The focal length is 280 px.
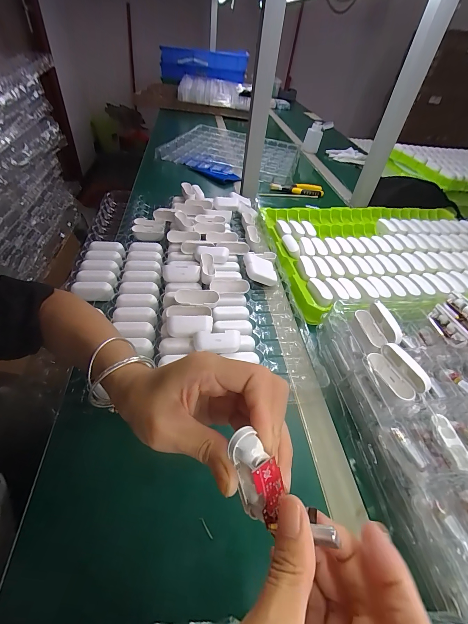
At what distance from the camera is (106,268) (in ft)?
1.669

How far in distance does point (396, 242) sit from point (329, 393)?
1.434ft

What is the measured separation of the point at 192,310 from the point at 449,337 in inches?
14.16

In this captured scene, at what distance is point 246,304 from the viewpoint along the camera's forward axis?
0.477 m

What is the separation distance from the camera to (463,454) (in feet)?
1.004

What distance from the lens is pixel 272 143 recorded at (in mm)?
1180

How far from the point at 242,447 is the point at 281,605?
0.062m

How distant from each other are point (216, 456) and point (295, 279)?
1.411 ft

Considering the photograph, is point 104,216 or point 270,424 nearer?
point 270,424

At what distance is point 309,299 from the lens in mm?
505

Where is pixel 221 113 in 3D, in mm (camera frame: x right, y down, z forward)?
(-69, -1091, 1557)

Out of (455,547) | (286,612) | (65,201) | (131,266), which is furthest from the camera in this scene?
(65,201)

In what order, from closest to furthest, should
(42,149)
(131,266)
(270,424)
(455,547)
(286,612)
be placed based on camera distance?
(286,612) < (270,424) < (455,547) < (131,266) < (42,149)

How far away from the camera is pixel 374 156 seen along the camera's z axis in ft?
2.499

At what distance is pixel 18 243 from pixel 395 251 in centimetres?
103.1

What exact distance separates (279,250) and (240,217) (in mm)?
163

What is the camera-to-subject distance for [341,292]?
506 millimetres

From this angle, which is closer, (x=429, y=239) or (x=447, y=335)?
(x=447, y=335)

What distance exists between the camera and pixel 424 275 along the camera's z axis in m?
0.569

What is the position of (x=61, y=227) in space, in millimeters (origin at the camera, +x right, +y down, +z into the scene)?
(-658, -323, 1083)

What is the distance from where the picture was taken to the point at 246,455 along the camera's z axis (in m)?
0.149

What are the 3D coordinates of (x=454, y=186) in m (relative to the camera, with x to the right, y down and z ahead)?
(0.719, -0.410, 0.924)

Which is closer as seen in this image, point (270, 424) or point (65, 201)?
point (270, 424)
